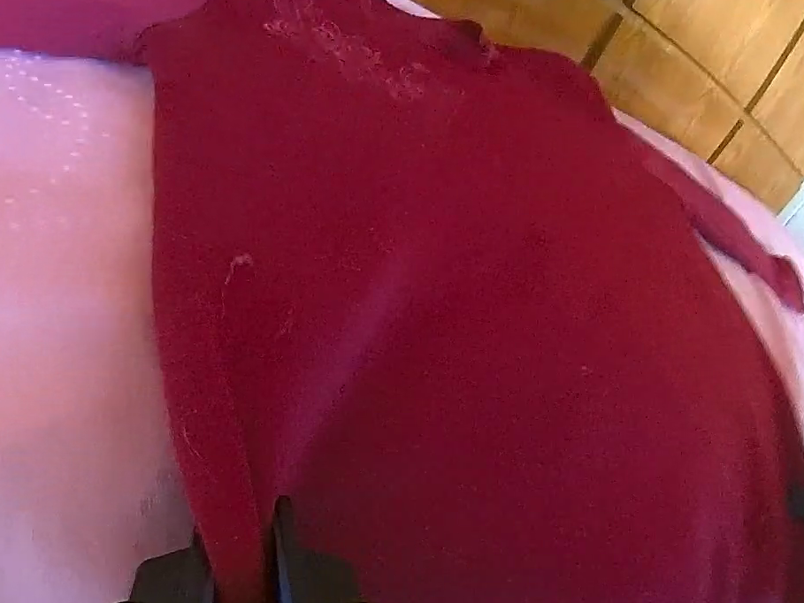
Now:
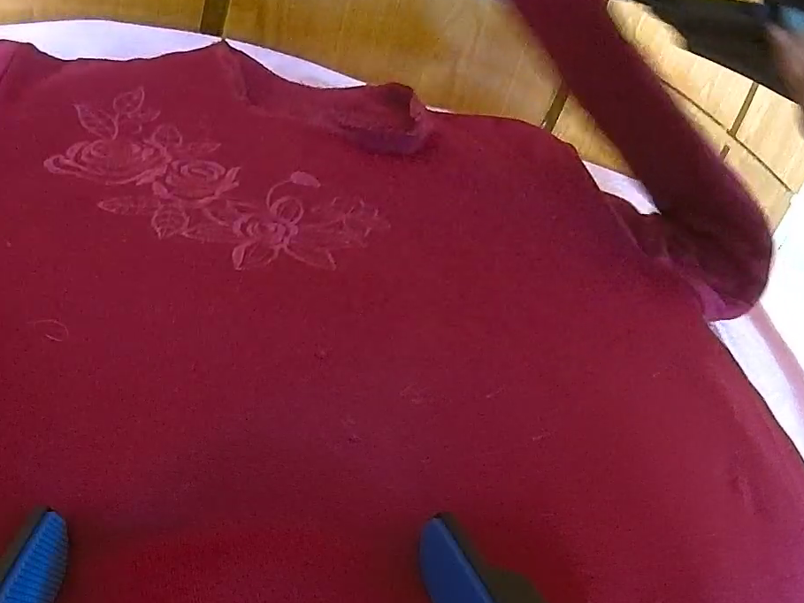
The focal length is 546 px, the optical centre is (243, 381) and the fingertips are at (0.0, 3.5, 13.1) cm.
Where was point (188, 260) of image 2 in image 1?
[371, 93]
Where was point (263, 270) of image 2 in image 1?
[409, 106]
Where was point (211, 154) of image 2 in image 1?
[362, 42]
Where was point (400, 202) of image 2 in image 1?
[481, 94]
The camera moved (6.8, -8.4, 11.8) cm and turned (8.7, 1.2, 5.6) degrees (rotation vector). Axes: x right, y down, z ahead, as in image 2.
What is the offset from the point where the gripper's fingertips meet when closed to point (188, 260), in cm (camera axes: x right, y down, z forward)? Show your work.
In image 1: (371, 93)
Lens distortion: too large to triangulate
Depth by eye ≈ 16.7 cm
Right of the camera = (x - centre x) × depth / focal length = (188 - 243) × 16.7 / 546 = -1.7 cm
Down from the camera = (y - centre y) × depth / focal length = (260 - 381) × 16.7 / 546 = -3.7 cm
From the fingertips = (right, down, depth) - fingertips = (-1.7, -3.7, 16.7) - (0.0, 3.5, 13.1) = (-1.7, -7.2, 3.6) cm
Is that point where the fingertips would close? no
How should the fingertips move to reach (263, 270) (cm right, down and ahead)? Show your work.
In image 1: (409, 106)
Lens distortion: too large to triangulate
Depth by eye ≈ 16.9 cm
Right of the camera = (x - centre x) × depth / focal length = (263 - 243) × 16.9 / 546 = 0.6 cm
Down from the camera = (y - centre y) × depth / focal length = (270 - 381) × 16.9 / 546 = -3.4 cm
From the fingertips = (right, down, depth) - fingertips = (0.6, -3.4, 16.9) - (0.0, 3.5, 13.1) = (0.6, -6.9, 3.8) cm
Is that point where the fingertips would close? no
